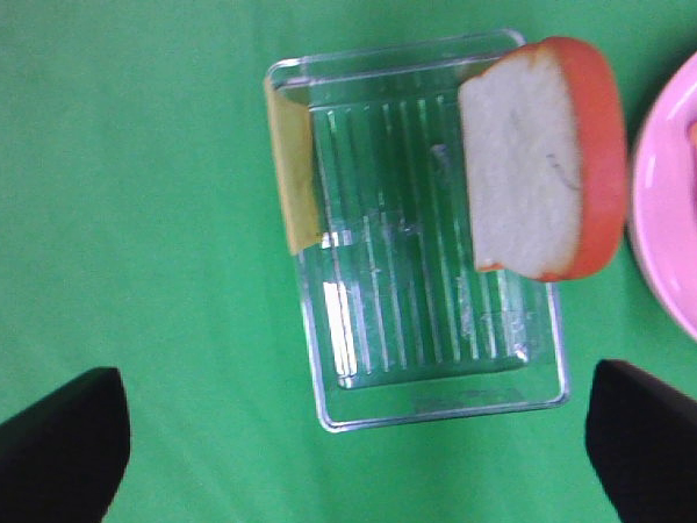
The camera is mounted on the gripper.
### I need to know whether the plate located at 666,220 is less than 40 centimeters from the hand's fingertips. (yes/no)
yes

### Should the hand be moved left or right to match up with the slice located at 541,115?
right

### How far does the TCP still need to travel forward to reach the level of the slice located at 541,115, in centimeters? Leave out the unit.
13.7

